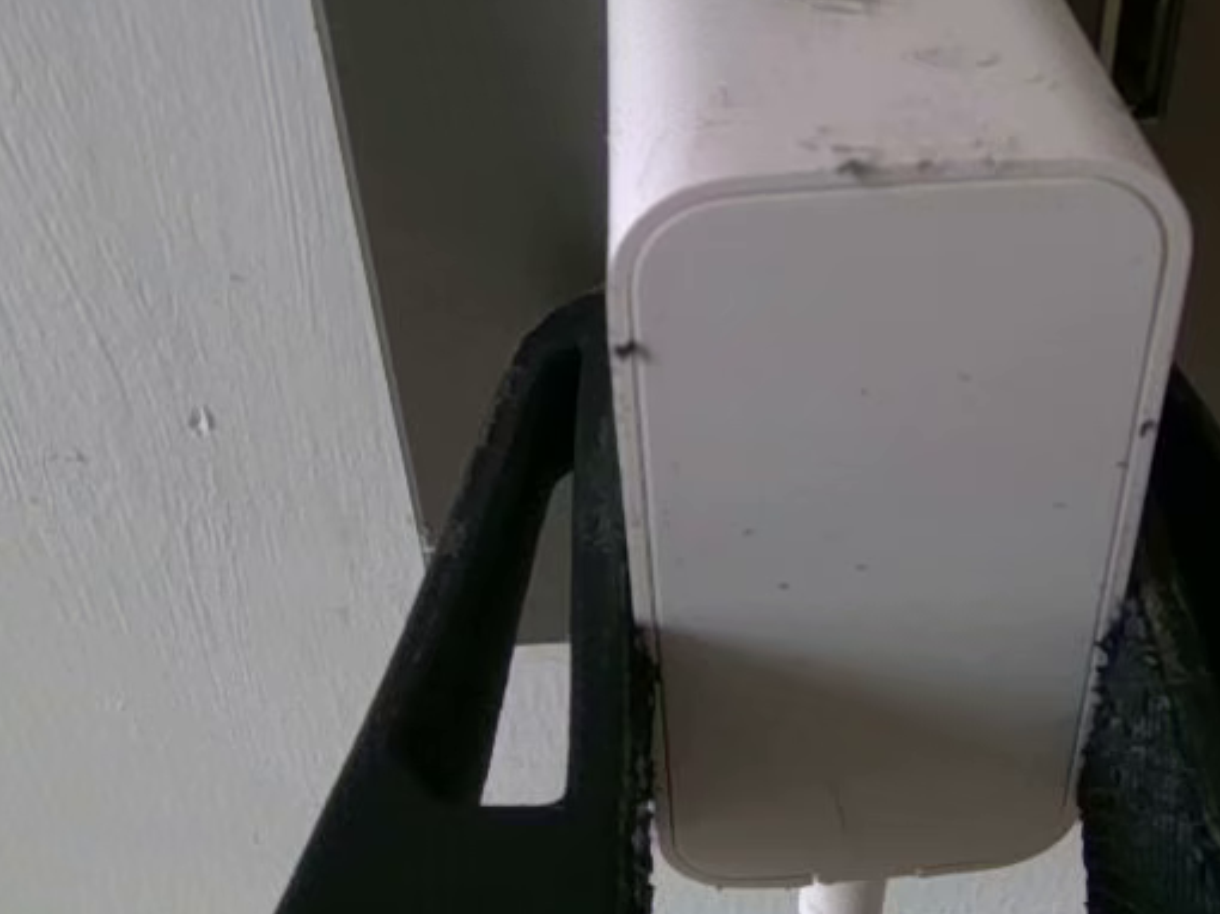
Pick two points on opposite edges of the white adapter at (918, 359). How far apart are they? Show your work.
Physical span ≈ 3.0 cm
Edge pixels: (616, 373), (1171, 349)
Span in the image = √((1171 - 616)² + (373 - 349)²) = 556 px
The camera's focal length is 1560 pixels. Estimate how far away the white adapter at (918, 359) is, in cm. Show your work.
Depth = focal length × physical span / span in the image = 1560 × 3.0 / 556 = 8.4 cm
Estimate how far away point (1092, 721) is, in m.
0.103
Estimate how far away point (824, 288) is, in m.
0.082
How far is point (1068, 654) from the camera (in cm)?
9.9
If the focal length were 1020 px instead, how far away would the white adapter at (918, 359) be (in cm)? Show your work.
Depth = focal length × physical span / span in the image = 1020 × 3.0 / 556 = 5.5 cm
